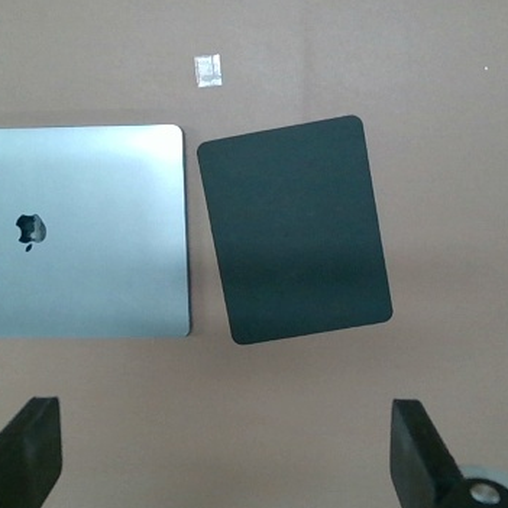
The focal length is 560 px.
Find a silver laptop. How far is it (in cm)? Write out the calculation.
Location: (28, 230)
Edge pixels: (32, 129), (37, 336)
Size in pixels = sqrt((37 - 32)**2 + (336 - 129)**2) = 207 px
Real size ~ 20.8 cm
Depth = focal length * real size / size in pixels = 560 * 20.8 / 207 = 56.3 cm
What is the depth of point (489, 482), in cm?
10.6
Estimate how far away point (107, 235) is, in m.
0.55
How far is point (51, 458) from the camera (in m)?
0.14
